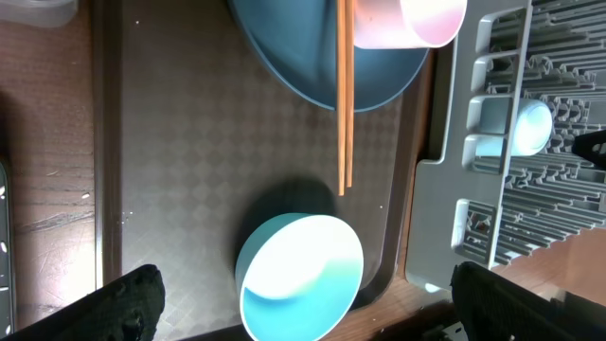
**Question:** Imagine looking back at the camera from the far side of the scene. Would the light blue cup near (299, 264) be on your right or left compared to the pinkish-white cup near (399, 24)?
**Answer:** right

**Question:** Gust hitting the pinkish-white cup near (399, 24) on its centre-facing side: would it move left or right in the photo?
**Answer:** right

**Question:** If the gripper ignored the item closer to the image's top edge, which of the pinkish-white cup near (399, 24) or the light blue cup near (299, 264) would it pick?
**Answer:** the light blue cup

